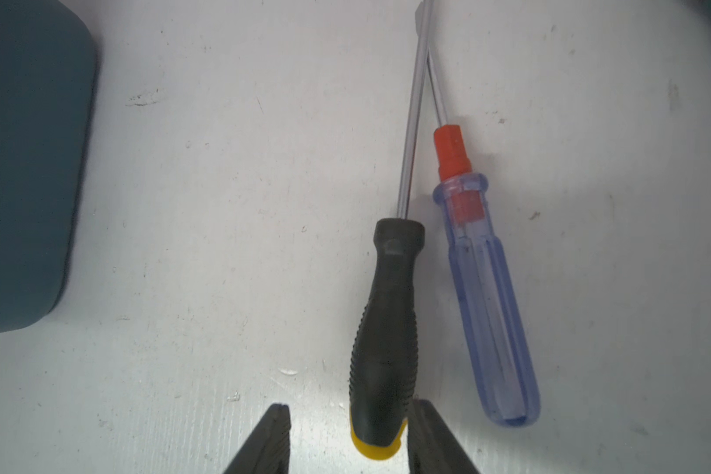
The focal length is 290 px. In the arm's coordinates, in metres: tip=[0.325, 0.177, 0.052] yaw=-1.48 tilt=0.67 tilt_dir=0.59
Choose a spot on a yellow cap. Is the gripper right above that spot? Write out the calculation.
Yellow cap: at (375, 451)
Going straight down, the gripper lands at: (357, 393)
Gap right in the picture: about 0.006 m
Gap up in the picture: about -0.020 m
Picture right, in the arm's axes = (cos(yaw), sin(yaw)) = (cos(-1.48), sin(-1.48)) = (0.091, -0.996)
Picture up, in the arm's axes = (-sin(yaw), cos(yaw)) = (0.996, 0.091)
Move = gap right * picture right + gap up * picture up = 0.006 * (0.091, -0.996) + (-0.020) * (0.996, 0.091) = (-0.019, -0.008) m
Target = tip + move = (0.325, 0.177) + (-0.019, -0.008) = (0.306, 0.169) m
Distance to move = sqrt((-0.019)^2 + (-0.008)^2) = 0.021 m
Lined up (within 0.02 m)? 0.021 >= 0.02, so no
